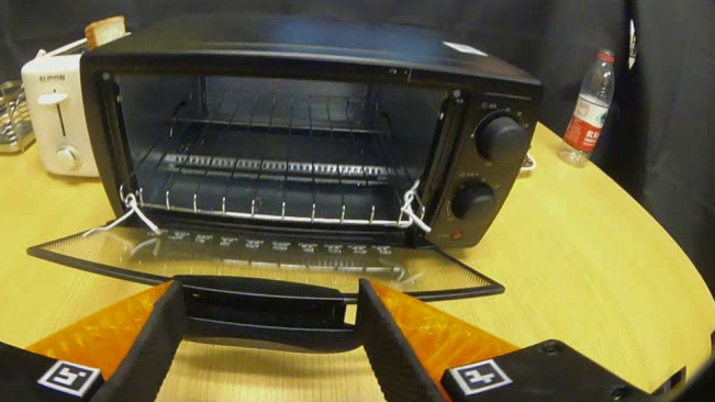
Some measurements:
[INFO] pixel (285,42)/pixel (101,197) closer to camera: pixel (285,42)
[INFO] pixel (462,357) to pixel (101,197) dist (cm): 36.7
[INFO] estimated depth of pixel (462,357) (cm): 9.5
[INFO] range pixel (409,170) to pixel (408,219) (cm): 4.9
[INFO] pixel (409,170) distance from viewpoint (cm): 31.3
